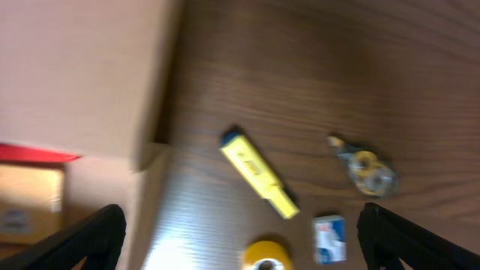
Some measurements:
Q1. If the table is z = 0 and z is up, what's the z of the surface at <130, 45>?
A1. 9.0 centimetres

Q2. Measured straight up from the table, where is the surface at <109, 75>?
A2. 9.2 centimetres

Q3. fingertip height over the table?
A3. 17.4 centimetres

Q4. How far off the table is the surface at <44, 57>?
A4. 9.2 centimetres

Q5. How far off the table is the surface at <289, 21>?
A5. 0.0 centimetres

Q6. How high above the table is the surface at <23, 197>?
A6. 1.5 centimetres

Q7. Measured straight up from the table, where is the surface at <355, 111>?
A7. 0.0 centimetres

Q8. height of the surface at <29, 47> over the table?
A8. 9.1 centimetres

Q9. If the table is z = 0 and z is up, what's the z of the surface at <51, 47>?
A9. 9.1 centimetres

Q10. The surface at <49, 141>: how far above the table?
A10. 9.5 centimetres

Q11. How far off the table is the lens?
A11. 26.4 centimetres

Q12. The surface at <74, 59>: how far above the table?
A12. 9.1 centimetres

